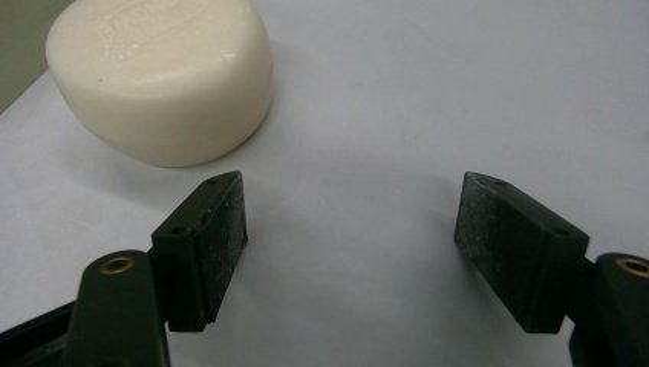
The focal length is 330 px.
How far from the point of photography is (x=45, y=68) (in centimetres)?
13.7

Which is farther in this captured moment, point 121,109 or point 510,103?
point 510,103

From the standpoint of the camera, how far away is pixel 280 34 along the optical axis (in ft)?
0.495

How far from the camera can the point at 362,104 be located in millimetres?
132

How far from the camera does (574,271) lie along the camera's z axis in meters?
0.062

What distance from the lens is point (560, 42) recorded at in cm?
15.2

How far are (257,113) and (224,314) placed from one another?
6.4cm

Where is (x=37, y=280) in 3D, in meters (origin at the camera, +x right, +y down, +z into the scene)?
(-0.086, 0.029, 0.099)

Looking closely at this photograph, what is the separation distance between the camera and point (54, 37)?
0.095 metres

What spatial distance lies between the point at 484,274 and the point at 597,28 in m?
0.153

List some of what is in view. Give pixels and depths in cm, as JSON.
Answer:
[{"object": "soap", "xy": [161, 75], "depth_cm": 8.8}]

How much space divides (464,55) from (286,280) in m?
0.122

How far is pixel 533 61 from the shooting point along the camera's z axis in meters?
0.146

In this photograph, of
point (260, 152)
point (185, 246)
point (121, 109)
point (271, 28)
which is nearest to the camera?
point (185, 246)

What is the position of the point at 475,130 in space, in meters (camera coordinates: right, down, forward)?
(0.058, -0.020, 0.128)

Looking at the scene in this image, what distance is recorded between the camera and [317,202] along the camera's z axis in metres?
0.112

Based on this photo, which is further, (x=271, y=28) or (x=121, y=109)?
(x=271, y=28)

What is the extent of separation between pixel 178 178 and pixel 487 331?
0.358 ft
